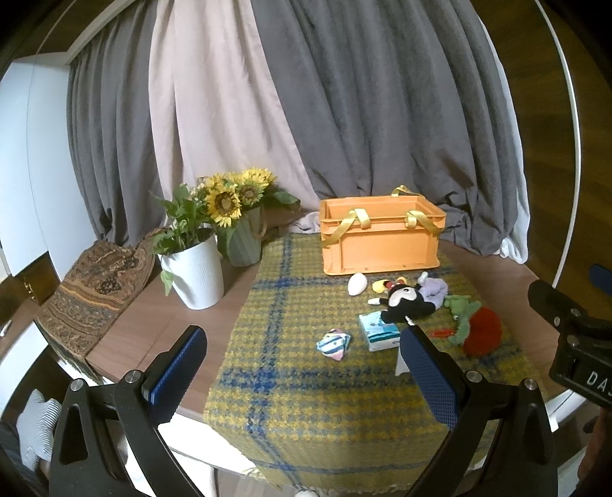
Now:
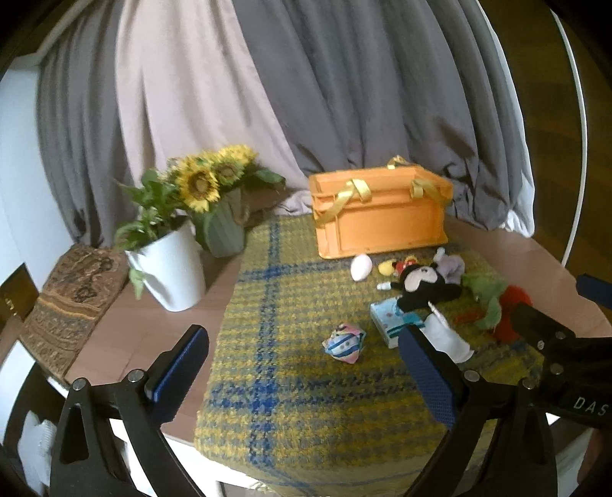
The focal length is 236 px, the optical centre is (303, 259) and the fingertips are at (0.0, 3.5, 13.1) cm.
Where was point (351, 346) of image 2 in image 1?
[337, 346]
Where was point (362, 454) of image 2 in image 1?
[336, 432]
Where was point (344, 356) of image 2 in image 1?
[331, 353]
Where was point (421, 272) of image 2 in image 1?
[403, 291]
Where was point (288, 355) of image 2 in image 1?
[288, 350]
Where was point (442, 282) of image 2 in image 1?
[421, 301]
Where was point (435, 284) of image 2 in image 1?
[414, 302]
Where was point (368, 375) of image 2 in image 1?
[350, 371]
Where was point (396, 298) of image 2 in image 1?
[380, 312]
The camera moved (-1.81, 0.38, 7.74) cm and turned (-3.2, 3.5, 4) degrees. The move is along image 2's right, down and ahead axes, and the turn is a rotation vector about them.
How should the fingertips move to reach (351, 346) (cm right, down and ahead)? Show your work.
Same point in image 1: (337, 346)
Lens distortion: small
Corrected for the turn = (337, 346) rotated by (3.2, -3.5, -4) degrees = (327, 329)
Shift in x = 327 - 351 = -24 px
Pixels from centre = 327 - 303 = 24 px
Depth = (focal length * move right - pixels from centre * move ahead) / shift = (236 * (-1.81) - 24 * 7.74) / (-24) = (-427.16 - 185.76) / (-24) = -612.92 / (-24) = 25.5 cm
Right of the camera ~ 5.5 cm
Down from the camera ~ 10.0 cm
From the fingertips = (right, down, depth) - fingertips = (5.5, 10.0, 25.5) - (0.0, 3.5, 13.1) = (5.5, 6.5, 12.4) cm
Between the fingers? no
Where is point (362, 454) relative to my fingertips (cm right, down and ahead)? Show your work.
Same point in image 1: (336, 432)
Lens distortion: too large to triangulate
Depth ~ 16.7 cm
Right of the camera ~ 5.8 cm
Down from the camera ~ 19.2 cm
From the fingertips = (right, down, depth) - fingertips = (5.8, 19.2, 16.7) - (0.0, 3.5, 13.1) = (5.8, 15.7, 3.6) cm
Between the fingers? no
